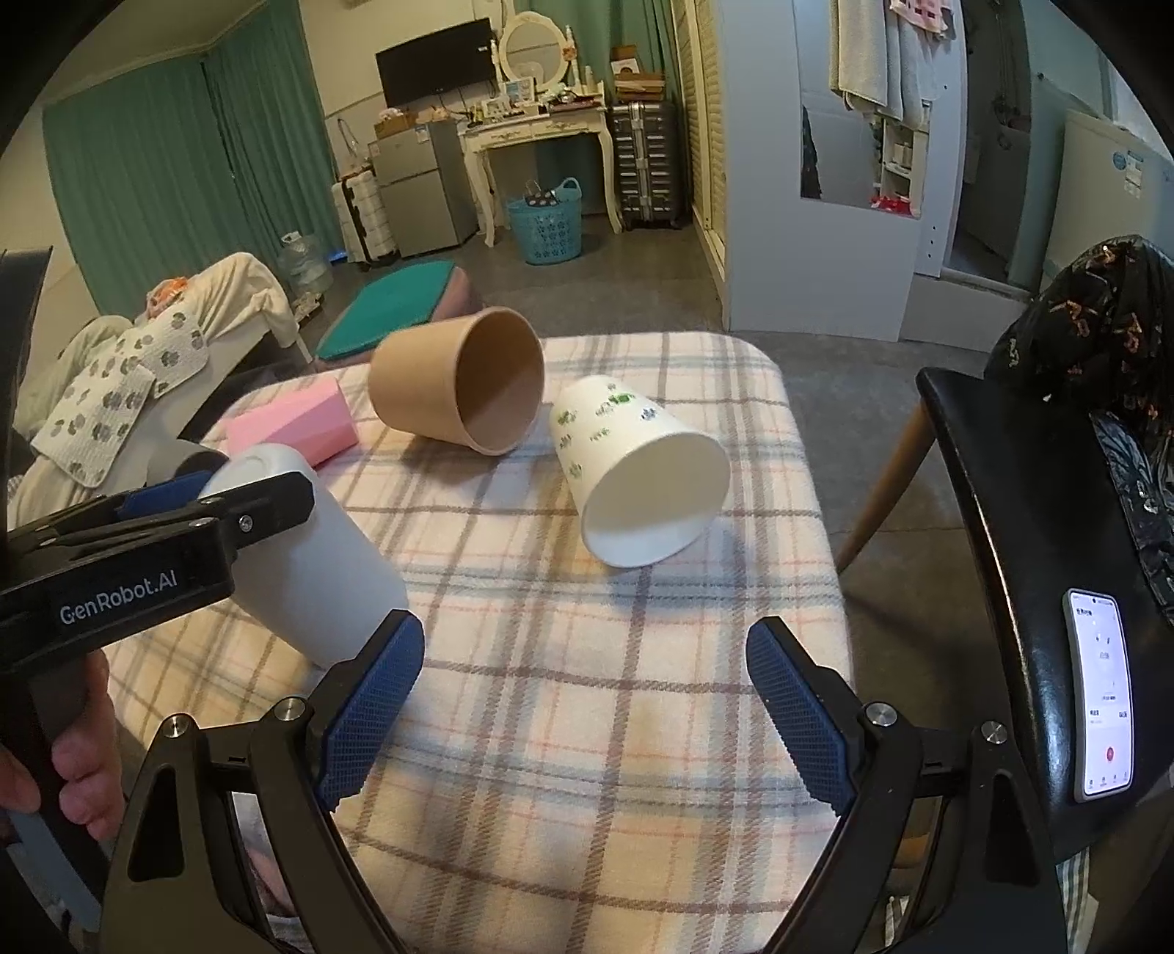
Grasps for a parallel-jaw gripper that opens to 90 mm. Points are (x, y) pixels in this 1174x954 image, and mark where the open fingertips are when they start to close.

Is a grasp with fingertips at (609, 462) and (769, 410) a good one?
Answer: No

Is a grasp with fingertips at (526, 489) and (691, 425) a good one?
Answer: Yes

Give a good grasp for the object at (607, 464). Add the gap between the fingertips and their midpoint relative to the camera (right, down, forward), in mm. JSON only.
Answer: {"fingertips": [[525, 492], [679, 418]], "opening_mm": 86, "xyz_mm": [10, -19, 213]}

